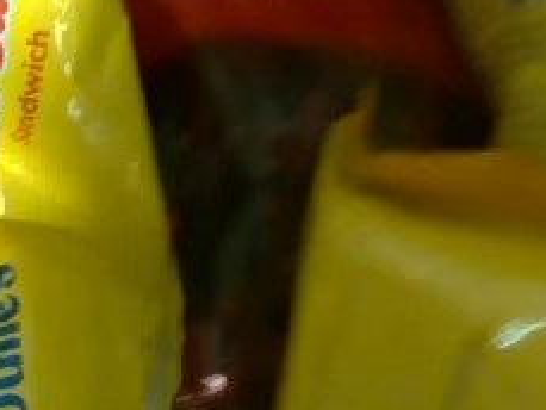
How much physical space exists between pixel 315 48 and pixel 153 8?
0.024m

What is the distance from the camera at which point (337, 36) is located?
118 millimetres

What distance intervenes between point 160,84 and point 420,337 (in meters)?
0.051

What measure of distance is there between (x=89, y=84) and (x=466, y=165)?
1.88 inches

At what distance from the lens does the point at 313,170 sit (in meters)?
0.113

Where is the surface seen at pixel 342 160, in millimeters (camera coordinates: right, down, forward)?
(8, -6, 103)

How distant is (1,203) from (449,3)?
7.3cm

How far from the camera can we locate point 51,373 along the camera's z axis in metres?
0.086

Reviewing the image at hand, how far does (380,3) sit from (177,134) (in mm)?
36

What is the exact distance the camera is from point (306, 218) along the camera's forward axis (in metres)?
0.107

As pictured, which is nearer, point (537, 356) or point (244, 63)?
point (537, 356)

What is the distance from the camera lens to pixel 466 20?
11.9 cm

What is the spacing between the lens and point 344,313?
98 millimetres

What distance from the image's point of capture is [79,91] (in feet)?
0.306

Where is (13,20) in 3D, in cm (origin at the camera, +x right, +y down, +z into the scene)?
(-3.0, -2.1, 8.7)

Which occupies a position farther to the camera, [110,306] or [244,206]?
[244,206]

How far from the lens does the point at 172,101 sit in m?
0.113

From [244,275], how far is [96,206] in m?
0.029

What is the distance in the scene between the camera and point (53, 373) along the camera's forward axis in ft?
0.281

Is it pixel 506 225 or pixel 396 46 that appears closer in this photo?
pixel 506 225

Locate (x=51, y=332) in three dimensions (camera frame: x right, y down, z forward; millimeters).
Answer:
(-26, 15, 87)
